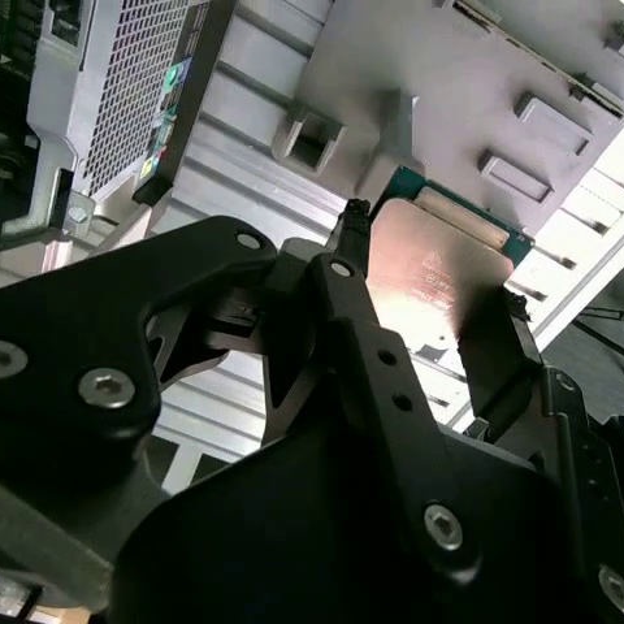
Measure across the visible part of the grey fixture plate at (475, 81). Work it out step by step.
Physical span ≈ 22.5 cm
Edge pixels: (310, 62), (620, 127)
Span in the image = √((620 − 310)² + (127 − 62)²) = 317 px
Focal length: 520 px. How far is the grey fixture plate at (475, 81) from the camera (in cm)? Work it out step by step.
Distance from the camera = focal length × physical span ÷ span in the image = 520 × 22.5 ÷ 317 = 36.9 cm
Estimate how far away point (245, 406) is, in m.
0.563
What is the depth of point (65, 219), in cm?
26.1
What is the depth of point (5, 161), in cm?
35.4
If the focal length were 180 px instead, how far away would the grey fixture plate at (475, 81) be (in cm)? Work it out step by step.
Distance from the camera = focal length × physical span ÷ span in the image = 180 × 22.5 ÷ 317 = 12.8 cm
